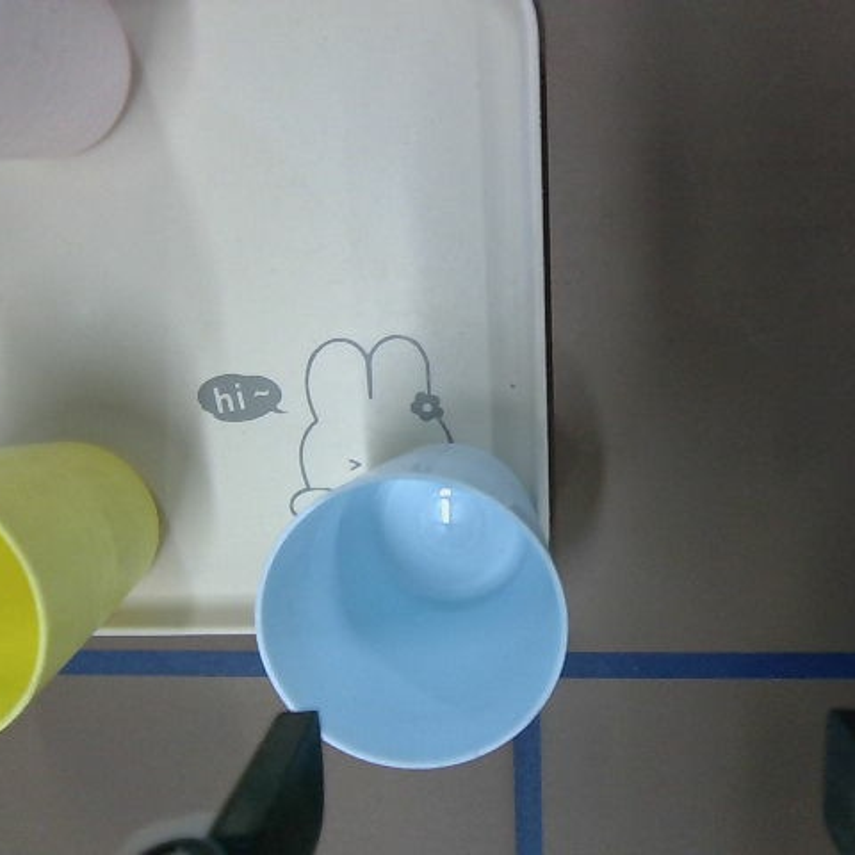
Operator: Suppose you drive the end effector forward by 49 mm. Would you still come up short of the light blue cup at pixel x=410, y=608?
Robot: yes
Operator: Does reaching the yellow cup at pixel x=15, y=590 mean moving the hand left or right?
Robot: Easy: left.
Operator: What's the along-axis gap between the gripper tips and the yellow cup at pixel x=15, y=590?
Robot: Still 10.7 cm.
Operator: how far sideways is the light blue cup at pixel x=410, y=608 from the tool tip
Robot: That's 4.7 cm left.
